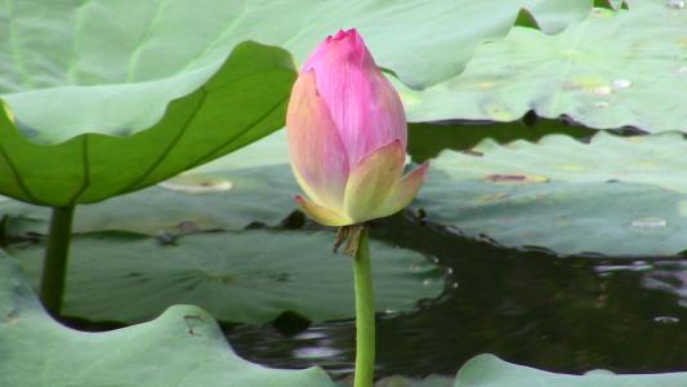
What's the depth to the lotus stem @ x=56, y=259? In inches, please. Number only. 57.8
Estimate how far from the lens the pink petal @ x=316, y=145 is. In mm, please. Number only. 1080
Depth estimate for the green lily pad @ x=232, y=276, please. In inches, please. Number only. 60.2
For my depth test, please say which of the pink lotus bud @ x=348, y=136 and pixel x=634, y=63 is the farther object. pixel x=634, y=63
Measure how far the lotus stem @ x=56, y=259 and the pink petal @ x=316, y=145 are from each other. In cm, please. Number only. 44.5
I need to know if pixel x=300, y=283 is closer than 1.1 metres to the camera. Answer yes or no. No.
